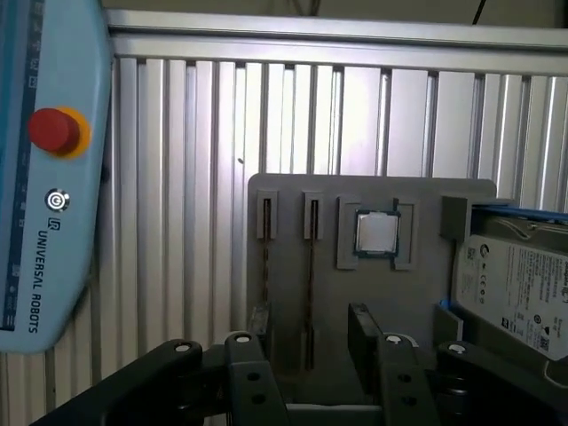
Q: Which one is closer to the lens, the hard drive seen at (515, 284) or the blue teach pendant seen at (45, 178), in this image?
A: the hard drive
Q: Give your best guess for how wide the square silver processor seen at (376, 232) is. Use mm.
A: 33 mm
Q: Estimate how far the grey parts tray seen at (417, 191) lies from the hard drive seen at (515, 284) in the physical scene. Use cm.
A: 10.0 cm
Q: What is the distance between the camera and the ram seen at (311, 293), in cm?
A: 28.9 cm
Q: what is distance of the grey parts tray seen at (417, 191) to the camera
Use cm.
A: 28.7 cm
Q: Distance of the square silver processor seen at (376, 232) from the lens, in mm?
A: 278 mm
